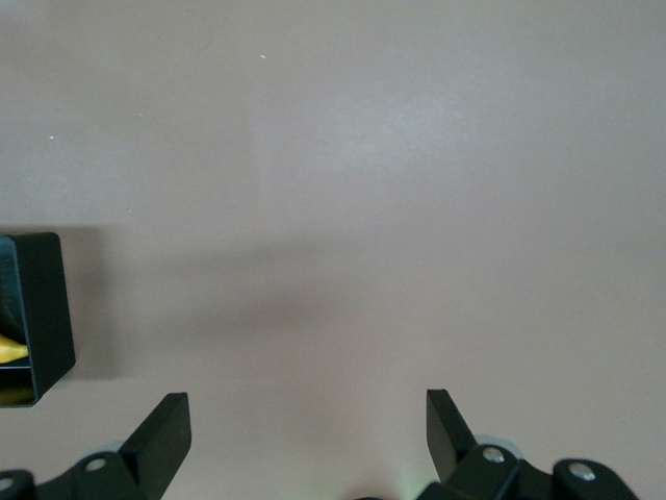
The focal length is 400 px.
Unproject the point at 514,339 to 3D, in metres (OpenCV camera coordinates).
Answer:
(0.289, 0.141, 0.648)

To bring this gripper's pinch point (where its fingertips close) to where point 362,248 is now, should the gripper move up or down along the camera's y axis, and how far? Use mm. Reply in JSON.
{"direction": "up", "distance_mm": 65}

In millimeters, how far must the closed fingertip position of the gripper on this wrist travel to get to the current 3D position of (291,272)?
470

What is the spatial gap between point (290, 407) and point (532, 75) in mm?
635

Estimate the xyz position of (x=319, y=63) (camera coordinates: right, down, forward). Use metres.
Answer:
(-0.022, -0.271, 0.576)

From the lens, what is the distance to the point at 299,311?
2.100ft

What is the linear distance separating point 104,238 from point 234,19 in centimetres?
37.9

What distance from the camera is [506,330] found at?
645 millimetres

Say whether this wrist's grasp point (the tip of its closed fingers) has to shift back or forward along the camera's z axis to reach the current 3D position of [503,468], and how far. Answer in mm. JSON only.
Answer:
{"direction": "back", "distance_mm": 65}

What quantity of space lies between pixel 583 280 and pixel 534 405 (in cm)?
22.3

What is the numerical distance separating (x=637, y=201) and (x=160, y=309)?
760 mm

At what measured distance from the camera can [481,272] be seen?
2.063 feet

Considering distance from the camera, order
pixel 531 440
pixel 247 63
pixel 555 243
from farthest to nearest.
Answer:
pixel 531 440 → pixel 555 243 → pixel 247 63

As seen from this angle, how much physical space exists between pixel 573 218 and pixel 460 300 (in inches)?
8.39

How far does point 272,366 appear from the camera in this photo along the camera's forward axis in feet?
2.152

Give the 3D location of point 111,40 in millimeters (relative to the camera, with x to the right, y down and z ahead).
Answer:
(-320, -302, 570)

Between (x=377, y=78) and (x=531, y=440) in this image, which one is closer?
(x=377, y=78)

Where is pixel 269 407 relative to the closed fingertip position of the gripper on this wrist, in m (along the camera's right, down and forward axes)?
(-0.100, 0.200, 0.505)

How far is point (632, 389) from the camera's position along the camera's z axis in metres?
0.663

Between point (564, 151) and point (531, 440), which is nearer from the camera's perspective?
point (564, 151)

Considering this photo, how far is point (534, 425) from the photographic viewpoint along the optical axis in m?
0.674

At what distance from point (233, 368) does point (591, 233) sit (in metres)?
0.605

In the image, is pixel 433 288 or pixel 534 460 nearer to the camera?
pixel 433 288

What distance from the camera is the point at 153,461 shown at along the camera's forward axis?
119 mm

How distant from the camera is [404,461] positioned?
27.05 inches

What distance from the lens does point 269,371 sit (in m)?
0.658

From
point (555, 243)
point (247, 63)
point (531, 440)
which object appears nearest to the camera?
point (247, 63)
